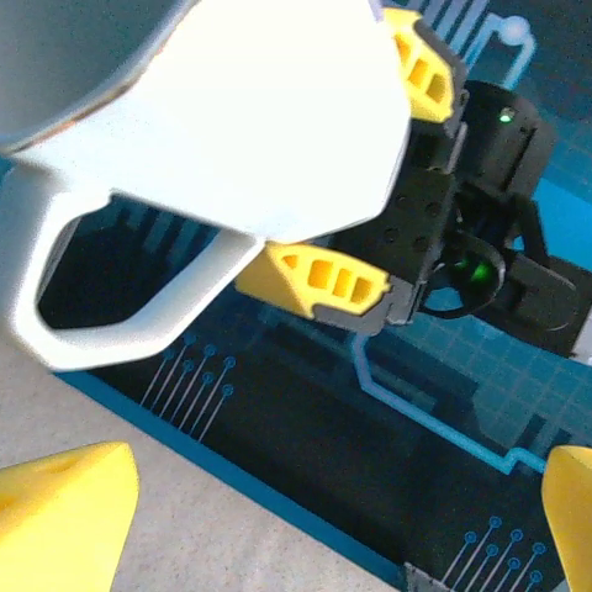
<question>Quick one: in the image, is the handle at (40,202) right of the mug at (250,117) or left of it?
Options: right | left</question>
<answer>left</answer>
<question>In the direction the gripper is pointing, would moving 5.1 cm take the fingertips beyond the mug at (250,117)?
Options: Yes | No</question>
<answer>Yes</answer>
